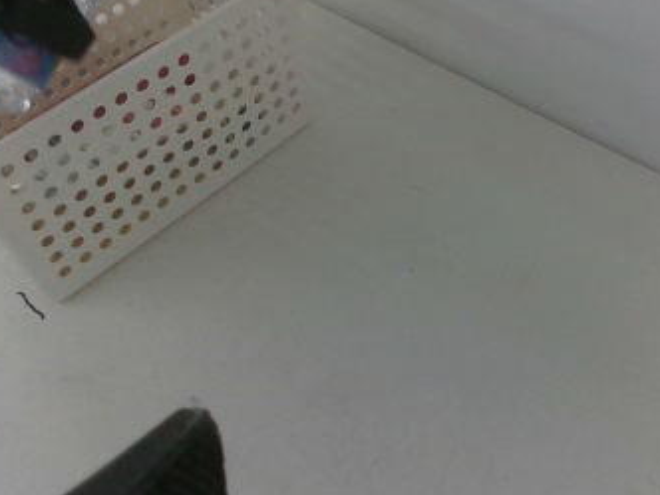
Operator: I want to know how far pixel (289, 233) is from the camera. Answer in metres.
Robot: 0.631 m
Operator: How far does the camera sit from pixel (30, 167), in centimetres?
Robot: 52.6 cm
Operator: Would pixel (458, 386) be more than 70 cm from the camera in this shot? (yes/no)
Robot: no
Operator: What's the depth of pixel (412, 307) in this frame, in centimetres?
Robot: 58.0 cm
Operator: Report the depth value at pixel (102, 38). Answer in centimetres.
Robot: 72.6 cm
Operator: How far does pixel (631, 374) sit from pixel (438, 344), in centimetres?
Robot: 12.4 cm
